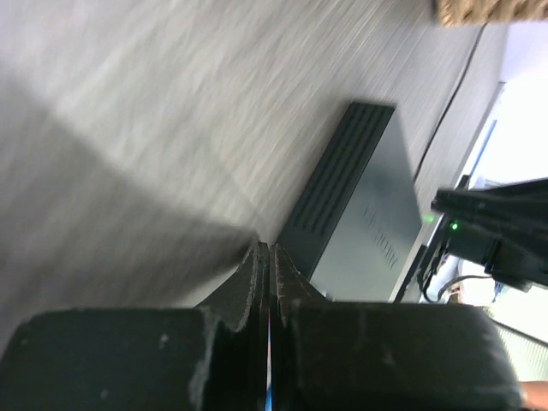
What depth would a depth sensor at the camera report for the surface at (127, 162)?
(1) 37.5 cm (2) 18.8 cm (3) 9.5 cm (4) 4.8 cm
3
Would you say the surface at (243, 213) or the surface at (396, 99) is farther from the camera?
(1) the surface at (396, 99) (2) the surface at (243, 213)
1
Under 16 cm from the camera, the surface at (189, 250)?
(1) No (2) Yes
2
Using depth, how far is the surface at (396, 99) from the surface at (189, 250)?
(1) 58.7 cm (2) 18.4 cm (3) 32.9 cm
2
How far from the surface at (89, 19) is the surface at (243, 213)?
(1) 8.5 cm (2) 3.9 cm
1
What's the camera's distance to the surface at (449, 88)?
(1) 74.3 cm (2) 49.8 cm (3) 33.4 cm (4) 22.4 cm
3
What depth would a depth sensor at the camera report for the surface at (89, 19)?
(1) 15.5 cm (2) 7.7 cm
2
